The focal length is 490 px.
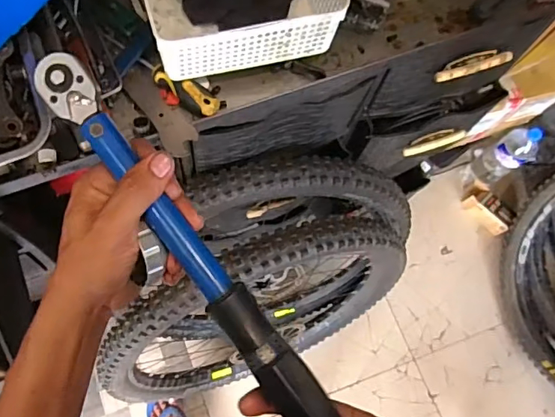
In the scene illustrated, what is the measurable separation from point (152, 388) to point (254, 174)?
1.898ft

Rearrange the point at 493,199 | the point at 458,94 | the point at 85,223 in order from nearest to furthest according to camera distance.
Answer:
the point at 85,223, the point at 458,94, the point at 493,199

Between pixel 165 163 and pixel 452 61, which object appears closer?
pixel 165 163

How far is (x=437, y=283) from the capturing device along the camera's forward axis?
1.491 meters

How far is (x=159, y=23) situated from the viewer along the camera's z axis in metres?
0.673

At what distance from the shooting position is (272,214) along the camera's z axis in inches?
47.76

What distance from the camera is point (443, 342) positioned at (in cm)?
144.6

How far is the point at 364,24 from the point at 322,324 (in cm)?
80.9

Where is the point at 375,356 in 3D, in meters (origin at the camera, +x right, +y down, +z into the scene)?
(0.267, 0.418, 1.409)

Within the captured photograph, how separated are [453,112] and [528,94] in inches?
14.38

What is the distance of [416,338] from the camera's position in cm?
143.4

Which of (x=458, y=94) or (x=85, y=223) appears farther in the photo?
(x=458, y=94)

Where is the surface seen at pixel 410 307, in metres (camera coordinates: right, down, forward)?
(0.371, 0.285, 1.455)

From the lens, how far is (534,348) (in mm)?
1418

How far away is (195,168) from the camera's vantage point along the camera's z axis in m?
0.837

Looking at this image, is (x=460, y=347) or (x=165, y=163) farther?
(x=460, y=347)

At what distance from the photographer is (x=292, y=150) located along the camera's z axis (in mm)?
892

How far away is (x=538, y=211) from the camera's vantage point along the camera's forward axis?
1.434 m

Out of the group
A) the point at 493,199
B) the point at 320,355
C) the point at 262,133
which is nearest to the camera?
the point at 262,133

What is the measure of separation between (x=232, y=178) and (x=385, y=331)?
828 millimetres

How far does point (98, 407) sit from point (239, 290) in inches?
44.54

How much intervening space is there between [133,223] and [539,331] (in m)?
1.410

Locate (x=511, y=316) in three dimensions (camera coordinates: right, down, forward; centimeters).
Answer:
(65.0, 30.8, 146.1)
